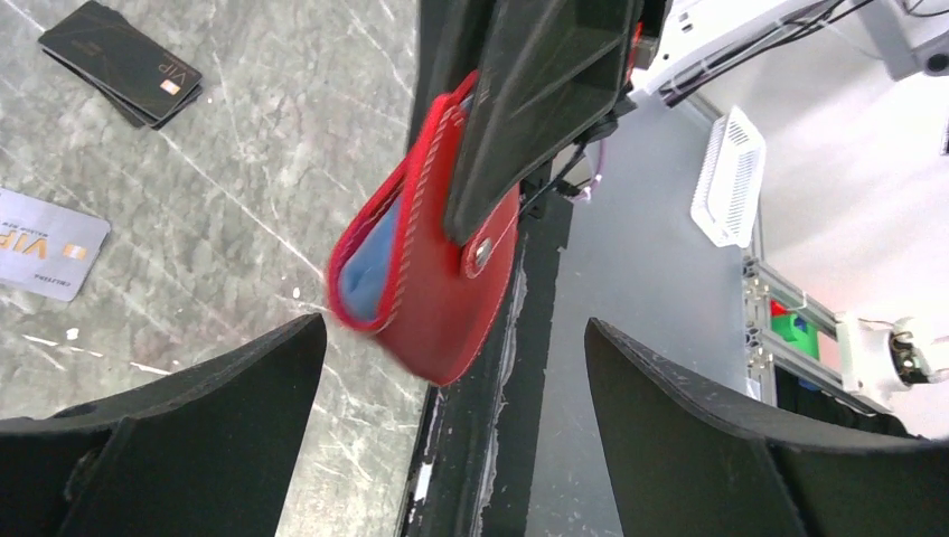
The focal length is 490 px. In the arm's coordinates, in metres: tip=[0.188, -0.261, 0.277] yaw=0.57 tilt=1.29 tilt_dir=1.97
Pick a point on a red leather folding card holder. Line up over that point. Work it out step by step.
Red leather folding card holder: at (416, 290)
Going straight down, the gripper lands at: (452, 328)
Offset right in the image ≈ -0.021 m
Offset up in the image ≈ 0.004 m
Image right, in the arm's axes = (cos(yaw), sin(yaw)) = (cos(0.57), sin(0.57)) = (0.842, 0.540)
Image up, in the arm's axes = (-sin(yaw), cos(yaw)) = (-0.540, 0.842)
Move = offset right × image right + offset up × image up = -0.021 × (0.842, 0.540) + 0.004 × (-0.540, 0.842) = (-0.020, -0.008) m
Target = tip + move = (0.188, -0.261) + (-0.020, -0.008) = (0.168, -0.269) m
Length of the move = √((-0.020)² + (-0.008)²) = 0.022 m
Lined up before moving (within 0.02 m)? 0.022 ≥ 0.02, so no
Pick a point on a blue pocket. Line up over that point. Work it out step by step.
Blue pocket: at (364, 274)
Going straight down, the gripper lands at: (452, 328)
Offset right in the image ≈ -0.038 m
Offset up in the image ≈ 0.002 m
Image right, in the arm's axes = (cos(yaw), sin(yaw)) = (cos(0.57), sin(0.57)) = (0.842, 0.540)
Image up, in the arm's axes = (-sin(yaw), cos(yaw)) = (-0.540, 0.842)
Move = offset right × image right + offset up × image up = -0.038 × (0.842, 0.540) + 0.002 × (-0.540, 0.842) = (-0.033, -0.019) m
Target = tip + move = (0.188, -0.261) + (-0.033, -0.019) = (0.155, -0.280) m
Length of the move = √((-0.033)² + (-0.019)²) = 0.038 m
Lined up before moving (within 0.02 m)? 0.038 ≥ 0.02, so no
